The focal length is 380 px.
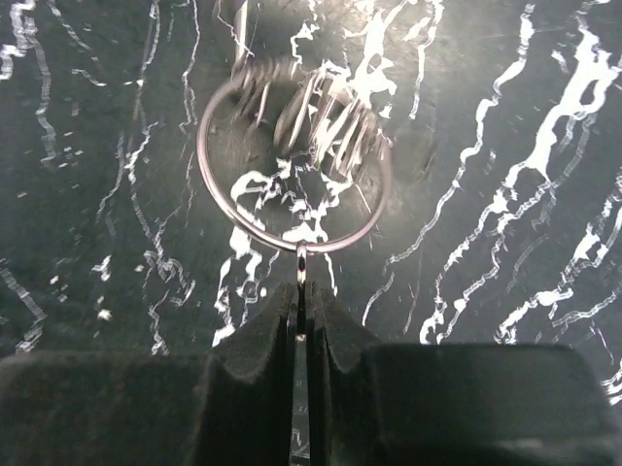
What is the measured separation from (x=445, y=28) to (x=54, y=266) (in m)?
0.24

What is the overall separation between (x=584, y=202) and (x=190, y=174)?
0.21 metres

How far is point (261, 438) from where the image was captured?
0.06 metres

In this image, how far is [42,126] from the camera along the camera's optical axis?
0.18 metres

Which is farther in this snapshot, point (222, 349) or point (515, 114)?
point (515, 114)

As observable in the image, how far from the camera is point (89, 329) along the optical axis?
23.7cm

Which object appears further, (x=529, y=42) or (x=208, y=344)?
(x=208, y=344)

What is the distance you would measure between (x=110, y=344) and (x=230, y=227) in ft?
0.39

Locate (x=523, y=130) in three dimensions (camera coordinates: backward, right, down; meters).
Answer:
(-0.189, 0.106, -0.053)

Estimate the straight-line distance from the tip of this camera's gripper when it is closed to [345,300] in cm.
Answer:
9.3

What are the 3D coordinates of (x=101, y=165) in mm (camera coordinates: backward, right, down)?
(-189, -105, -35)

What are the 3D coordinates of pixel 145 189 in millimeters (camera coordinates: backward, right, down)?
(-196, -86, -24)

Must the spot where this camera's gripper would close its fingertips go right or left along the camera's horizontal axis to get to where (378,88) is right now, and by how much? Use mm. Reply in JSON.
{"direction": "right", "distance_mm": 39}

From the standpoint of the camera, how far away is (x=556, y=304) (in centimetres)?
24.4

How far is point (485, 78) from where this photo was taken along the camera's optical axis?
6.96 inches

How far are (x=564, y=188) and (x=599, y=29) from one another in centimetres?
7.6

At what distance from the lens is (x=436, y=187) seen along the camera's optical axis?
0.20m

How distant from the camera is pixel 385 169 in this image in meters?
0.20

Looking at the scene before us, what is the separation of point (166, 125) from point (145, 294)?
0.337 feet

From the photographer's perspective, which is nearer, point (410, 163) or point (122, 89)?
point (122, 89)

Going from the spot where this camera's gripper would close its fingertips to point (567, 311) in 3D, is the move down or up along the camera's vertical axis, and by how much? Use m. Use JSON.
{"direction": "down", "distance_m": 0.032}

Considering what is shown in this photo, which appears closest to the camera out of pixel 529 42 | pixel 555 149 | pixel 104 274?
pixel 529 42

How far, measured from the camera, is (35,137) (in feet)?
0.59

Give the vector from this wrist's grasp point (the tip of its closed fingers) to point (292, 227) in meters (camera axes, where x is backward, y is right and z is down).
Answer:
(-0.061, -0.003, -0.022)

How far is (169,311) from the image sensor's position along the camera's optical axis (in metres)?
0.23

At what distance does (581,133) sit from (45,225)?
0.28 m

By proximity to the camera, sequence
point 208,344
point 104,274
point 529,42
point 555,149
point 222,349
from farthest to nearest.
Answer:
1. point 208,344
2. point 104,274
3. point 555,149
4. point 529,42
5. point 222,349
